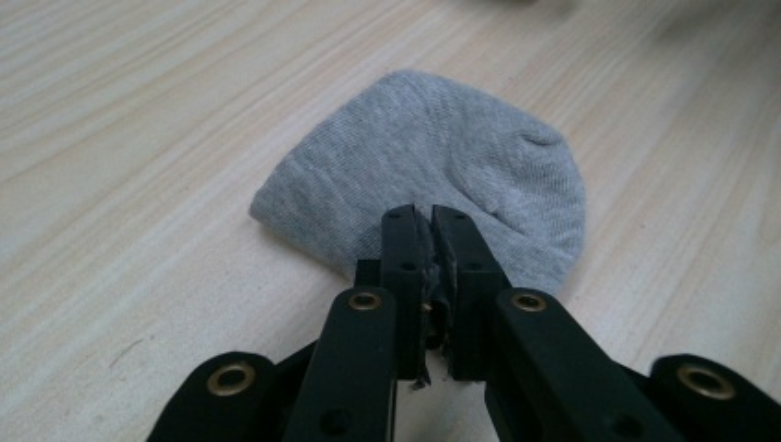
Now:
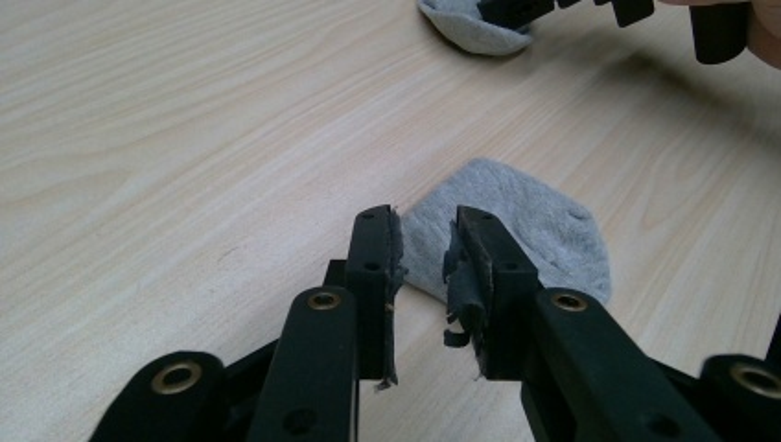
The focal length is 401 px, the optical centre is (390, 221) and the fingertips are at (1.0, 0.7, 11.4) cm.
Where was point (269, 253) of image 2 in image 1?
[189, 344]
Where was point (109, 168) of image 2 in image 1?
out of view
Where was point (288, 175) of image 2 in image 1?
[219, 213]
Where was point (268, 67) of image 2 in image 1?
[197, 46]
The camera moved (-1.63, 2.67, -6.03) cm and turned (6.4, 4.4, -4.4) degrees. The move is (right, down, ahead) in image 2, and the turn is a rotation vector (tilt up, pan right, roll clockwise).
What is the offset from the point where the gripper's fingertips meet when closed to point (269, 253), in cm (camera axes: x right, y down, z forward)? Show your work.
Match in image 1: (189, 344)
Lens distortion: small
Corrected for the turn = (189, 344) rotated by (-6.4, -4.4, 4.4) degrees = (128, 383)
Parallax in x = 128 − 269 = -141 px
Pixels from centre = 128 − 390 = -262 px
Depth = (focal length × move right − pixels from centre × move ahead) ÷ parallax = (401 × (-1.63) − (-262) × (-6.03)) ÷ (-141) = (-653.63 − 1579.86) ÷ (-141) = -2233.49 ÷ (-141) = 15.8 cm
Right of the camera = (x − centre x) × depth ÷ focal length = (269 − 390) × 15.8 ÷ 401 = -4.8 cm
Down from the camera = (y − centre y) × depth ÷ focal length = (253 − 221) × 15.8 ÷ 401 = 1.3 cm
Offset = (right, down, depth) − fingertips = (-4.8, 1.3, 15.8) − (1.0, 0.7, 11.4) = (-5.8, 0.6, 4.4) cm
Between the fingers? no
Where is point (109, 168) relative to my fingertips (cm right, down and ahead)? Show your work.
Match in image 1: out of view, so can't triangulate
Depth ≈ 16.6 cm
Right of the camera ≈ -11.8 cm
Down from the camera ≈ -2.2 cm
Offset = (right, down, depth) − fingertips = (-11.8, -2.2, 16.6) − (1.0, 0.7, 11.4) = (-12.8, -2.9, 5.2) cm
Between the fingers? no
